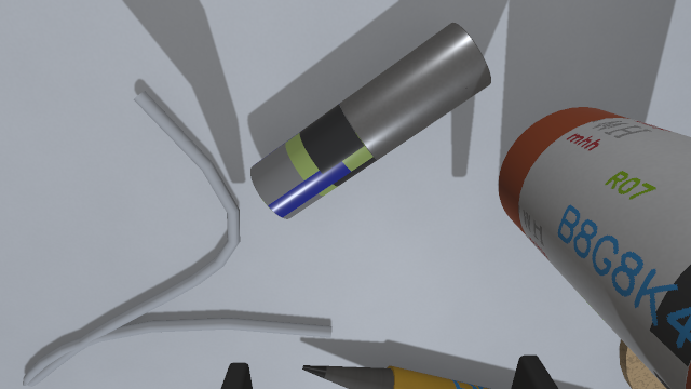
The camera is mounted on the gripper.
In this image, the depth of the battery seen at (373, 121) is roughly 0.096 m.
The vector from pixel (538, 66) to pixel (590, 96) has a length of 0.019 m.
The depth of pixel (179, 49) is 0.104 m.
Between pixel (590, 96) and pixel (234, 278), the lens is nearest to pixel (590, 96).
